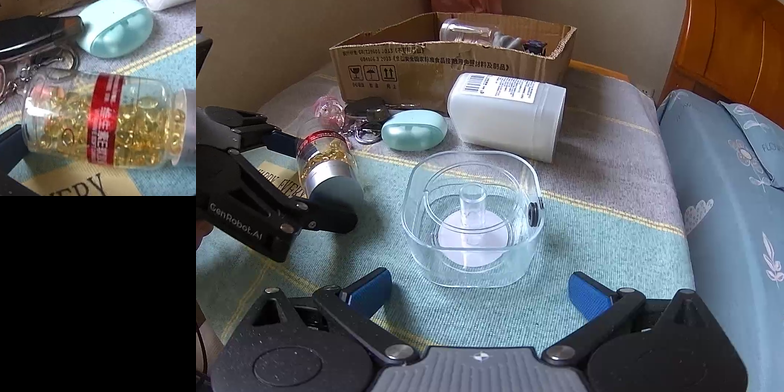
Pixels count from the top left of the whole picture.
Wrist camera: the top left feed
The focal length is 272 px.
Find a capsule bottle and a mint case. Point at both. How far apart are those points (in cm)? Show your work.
Capsule bottle: at (121, 121), depth ≈ 11.1 cm
Mint case: at (117, 26), depth ≈ 18.1 cm
Offset across the image ≈ 4.9 cm
Depth offset = 18.1 - 11.1 = 7.0 cm
Straight-line distance = √(offset across the image² + depth offset²) = √(4.9² + 7.0²) = 8.5 cm
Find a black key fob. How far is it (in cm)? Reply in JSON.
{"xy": [19, 37], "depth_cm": 17.3}
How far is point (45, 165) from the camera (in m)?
0.137
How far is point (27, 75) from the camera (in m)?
0.175
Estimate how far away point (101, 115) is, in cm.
11.1
